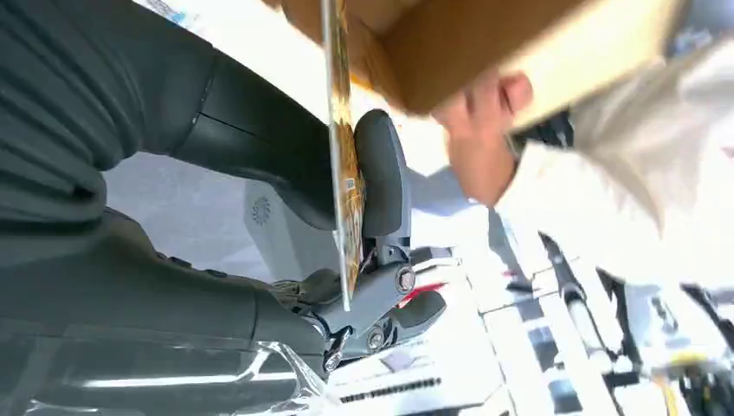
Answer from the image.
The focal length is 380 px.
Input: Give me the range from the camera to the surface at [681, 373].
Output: 147.1 cm from the camera.
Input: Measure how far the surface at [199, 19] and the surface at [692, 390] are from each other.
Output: Straight line: 202.3 cm.
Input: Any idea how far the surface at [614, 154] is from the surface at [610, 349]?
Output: Roughly 148.0 cm.
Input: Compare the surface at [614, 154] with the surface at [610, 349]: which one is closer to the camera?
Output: The surface at [614, 154] is in front.
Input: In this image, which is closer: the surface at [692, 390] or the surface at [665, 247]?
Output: I'd say the surface at [665, 247].
